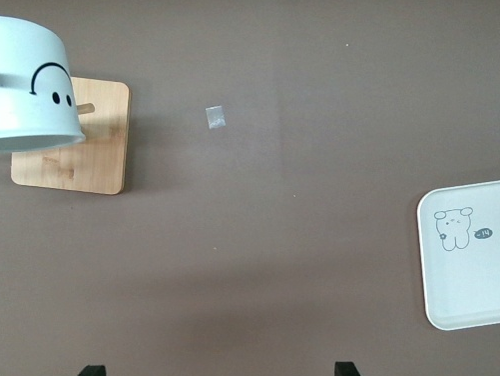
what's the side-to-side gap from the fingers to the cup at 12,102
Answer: Approximately 15.9 centimetres left.
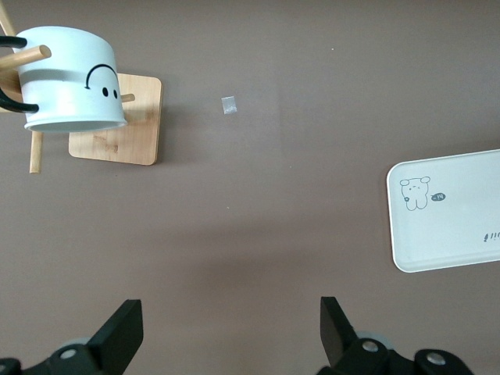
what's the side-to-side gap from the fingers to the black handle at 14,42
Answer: Approximately 18.7 centimetres left.
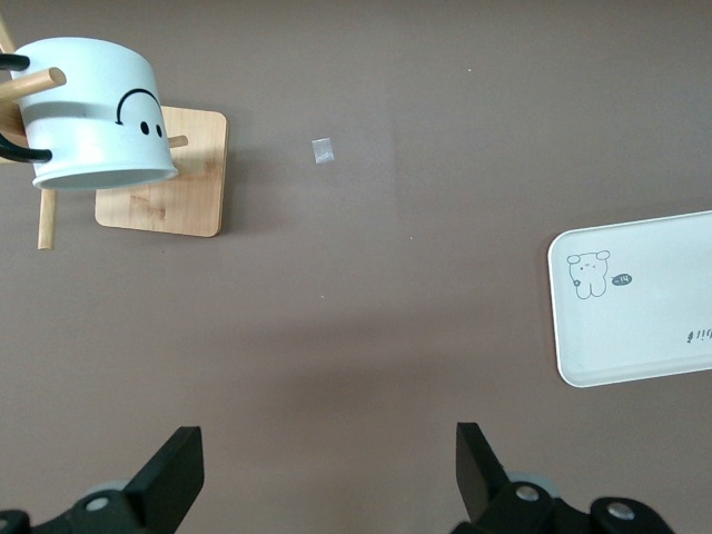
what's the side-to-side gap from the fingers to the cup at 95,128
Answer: Approximately 16.0 centimetres left.
